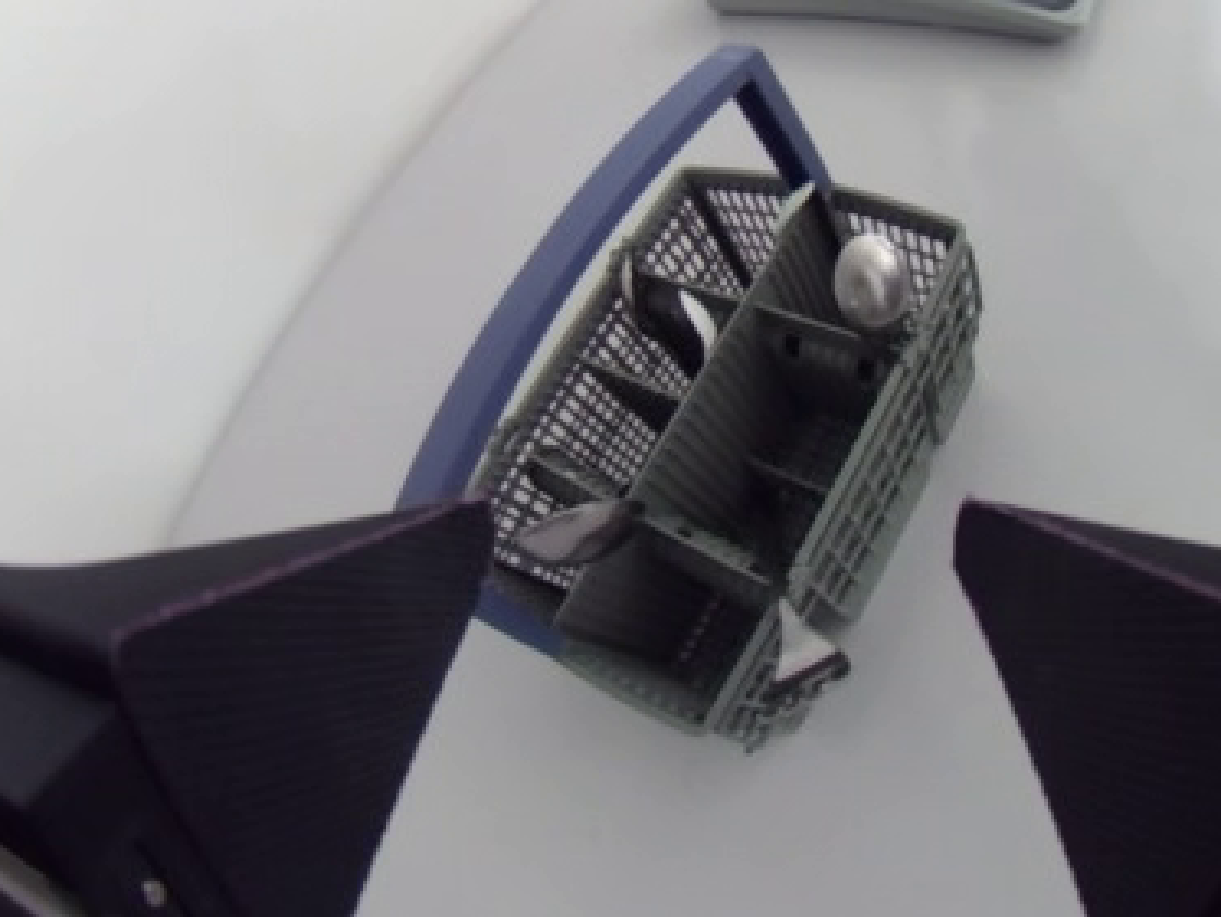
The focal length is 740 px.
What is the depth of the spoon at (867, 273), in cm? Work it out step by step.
Actual size: about 3.6 cm
Opposite edges: (855, 236), (886, 329)
Size in the image = sqrt((886 - 855)^2 + (329 - 236)^2) = 98 px
Distance from the camera = focal length * actual size / size in the image = 740 * 3.6 / 98 = 27.2 cm
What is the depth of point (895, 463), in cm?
29.3
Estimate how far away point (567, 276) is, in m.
0.211
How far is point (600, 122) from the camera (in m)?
0.611
